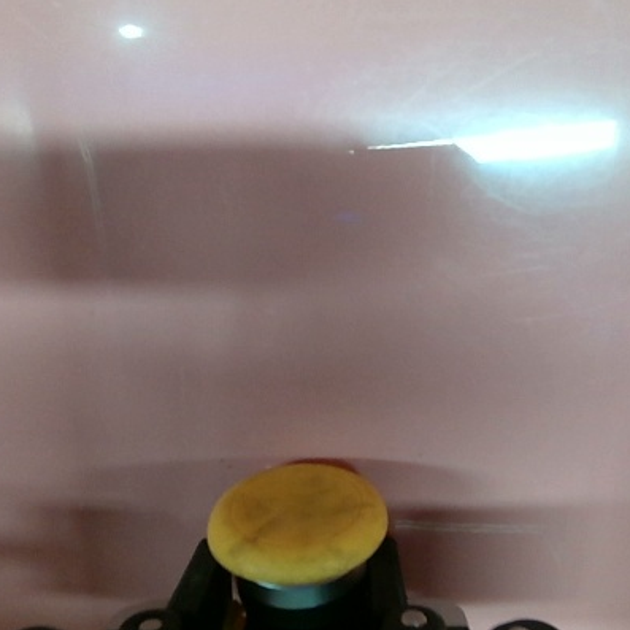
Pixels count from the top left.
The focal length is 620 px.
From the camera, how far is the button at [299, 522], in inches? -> 5.3
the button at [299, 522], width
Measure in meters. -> 0.039
